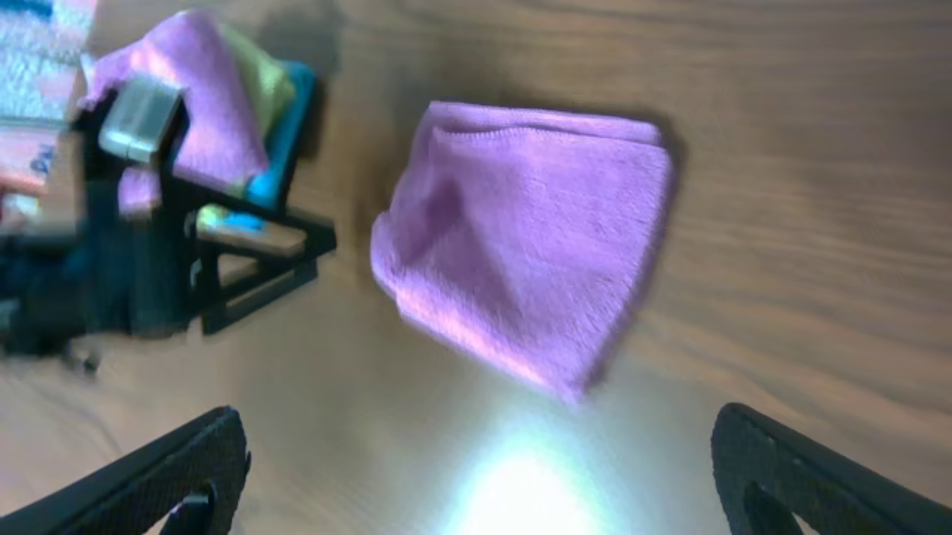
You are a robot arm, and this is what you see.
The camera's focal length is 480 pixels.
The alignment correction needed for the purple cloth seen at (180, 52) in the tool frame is 21.7 cm to the left and 6.8 cm up.
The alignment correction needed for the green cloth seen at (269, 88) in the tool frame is 16.6 cm to the left and 4.0 cm up.
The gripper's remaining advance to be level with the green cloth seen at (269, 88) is 34.0 cm.
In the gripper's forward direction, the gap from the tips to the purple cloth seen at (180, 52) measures 31.3 cm.
